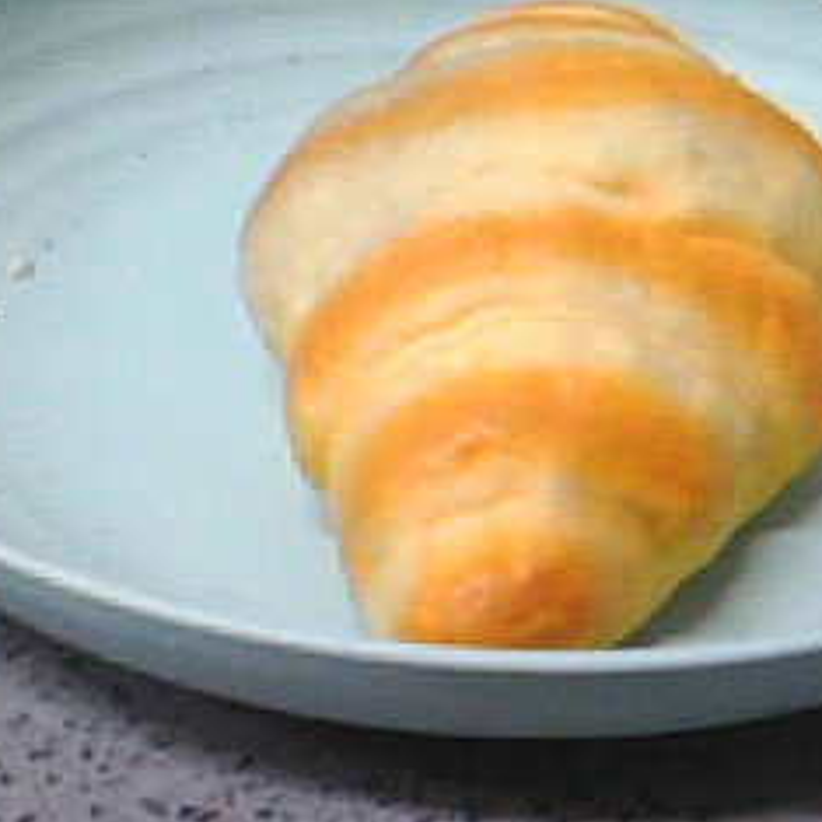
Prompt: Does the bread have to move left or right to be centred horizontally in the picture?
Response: left

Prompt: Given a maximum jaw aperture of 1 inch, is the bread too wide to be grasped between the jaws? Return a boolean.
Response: true

